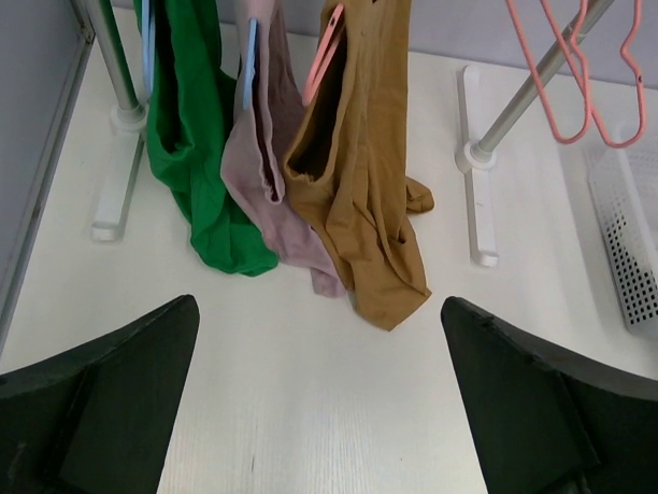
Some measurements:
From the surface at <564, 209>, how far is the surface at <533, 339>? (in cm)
about 66.7 cm
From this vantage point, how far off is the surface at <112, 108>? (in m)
about 0.562 m
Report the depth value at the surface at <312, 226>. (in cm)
about 54.0 cm
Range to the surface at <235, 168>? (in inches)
about 17.6 in
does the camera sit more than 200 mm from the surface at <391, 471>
yep
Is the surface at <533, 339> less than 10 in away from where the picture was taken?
yep
